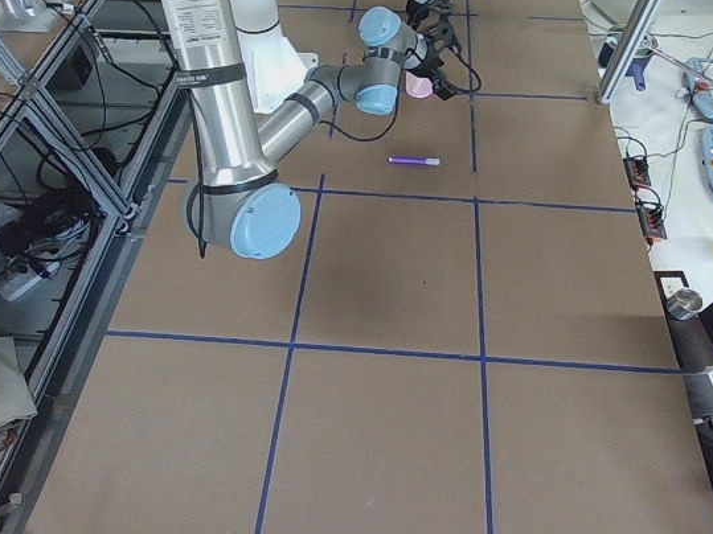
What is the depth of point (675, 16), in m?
1.88
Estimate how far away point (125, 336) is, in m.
1.04
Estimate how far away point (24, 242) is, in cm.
196.6
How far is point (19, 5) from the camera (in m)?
1.69
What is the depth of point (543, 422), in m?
0.94
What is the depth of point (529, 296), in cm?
109.2
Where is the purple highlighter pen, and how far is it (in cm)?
(408, 160), 130.7 cm
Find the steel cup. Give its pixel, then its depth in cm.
(685, 304), 109.3 cm
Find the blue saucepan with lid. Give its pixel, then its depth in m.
(640, 57), 1.642 m
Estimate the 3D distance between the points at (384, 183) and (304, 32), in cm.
69.8
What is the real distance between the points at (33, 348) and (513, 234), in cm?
175.1
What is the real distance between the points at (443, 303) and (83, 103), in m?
2.30
